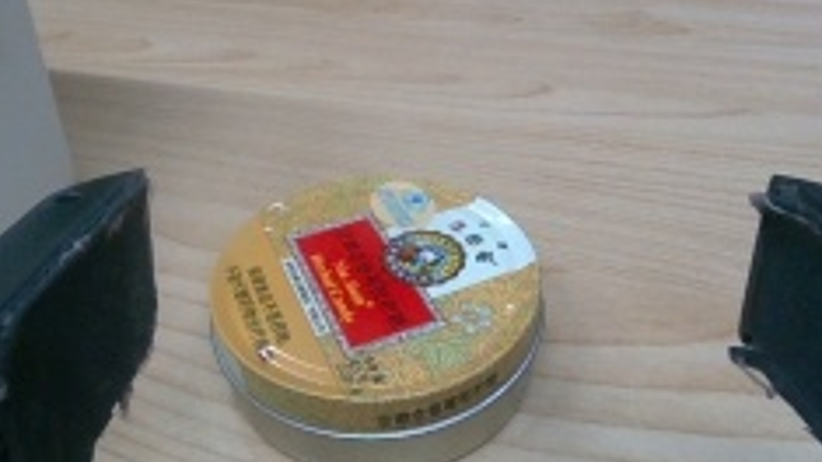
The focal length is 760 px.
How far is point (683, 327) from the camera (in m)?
0.179
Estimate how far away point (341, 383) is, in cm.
14.0
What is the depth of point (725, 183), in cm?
22.5
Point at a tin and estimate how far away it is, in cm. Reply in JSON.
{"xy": [376, 302], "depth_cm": 15.7}
